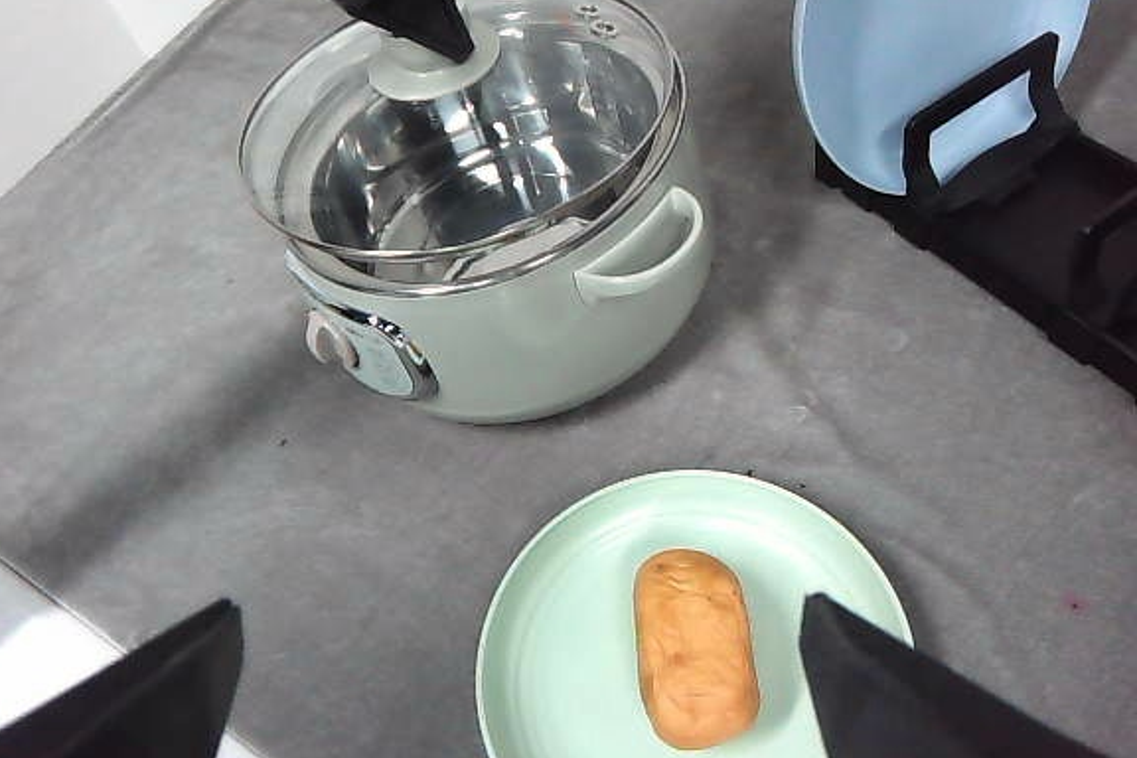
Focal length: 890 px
real length of the potato	8.9 cm
the green plate depth value	43.1 cm
the potato breadth	5.0 cm
